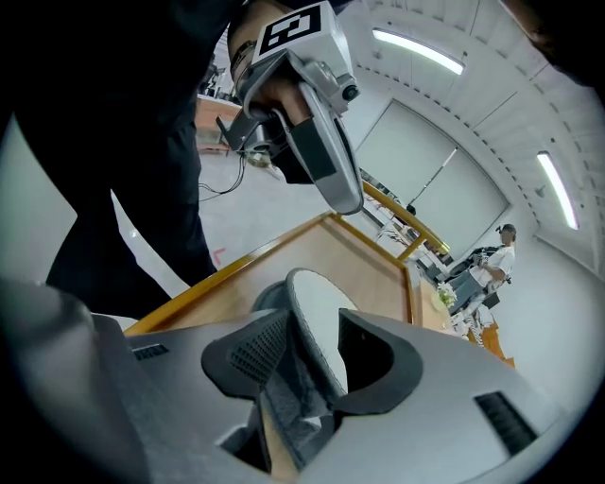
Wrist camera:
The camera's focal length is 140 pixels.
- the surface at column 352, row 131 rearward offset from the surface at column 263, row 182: 94 cm
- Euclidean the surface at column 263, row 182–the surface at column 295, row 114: 198 cm
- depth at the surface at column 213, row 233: 96 cm
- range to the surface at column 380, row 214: 302 cm
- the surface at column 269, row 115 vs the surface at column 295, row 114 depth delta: 2 cm
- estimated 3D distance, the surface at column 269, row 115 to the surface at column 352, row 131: 374 cm
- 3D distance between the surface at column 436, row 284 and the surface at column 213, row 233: 410 cm
